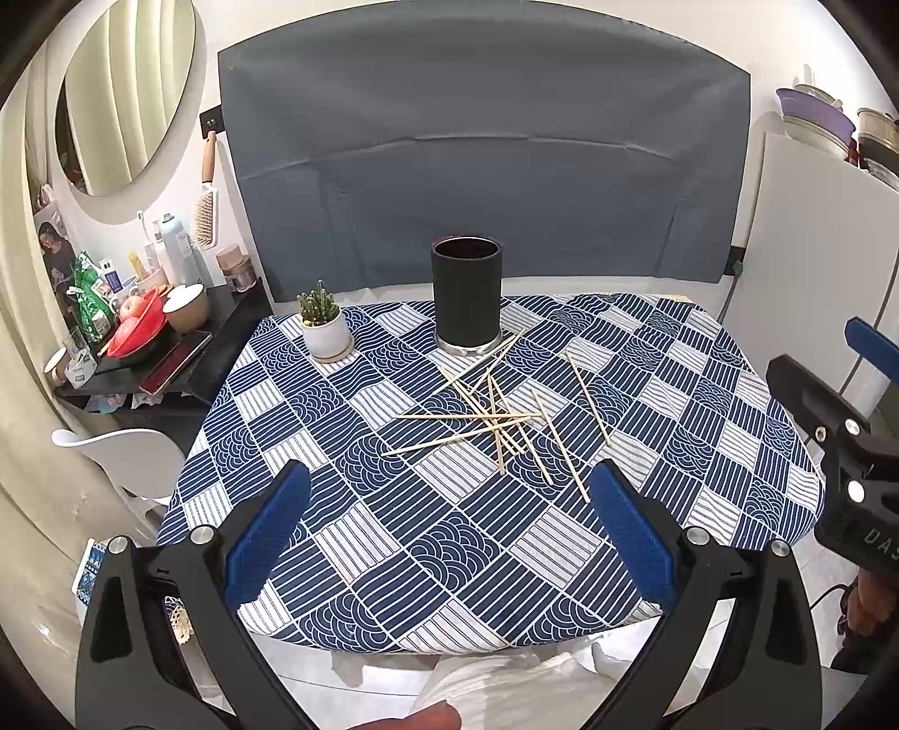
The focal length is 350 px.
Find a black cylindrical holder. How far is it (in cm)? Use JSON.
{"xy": [466, 301], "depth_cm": 49.7}
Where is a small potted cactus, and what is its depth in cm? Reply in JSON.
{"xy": [323, 326], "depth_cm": 51.0}
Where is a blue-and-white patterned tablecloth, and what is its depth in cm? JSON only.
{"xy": [393, 539], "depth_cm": 32.8}
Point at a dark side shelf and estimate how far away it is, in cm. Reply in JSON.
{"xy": [208, 370], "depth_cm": 50.6}
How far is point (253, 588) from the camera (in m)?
0.064
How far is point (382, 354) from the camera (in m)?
0.566
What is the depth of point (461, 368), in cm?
53.0
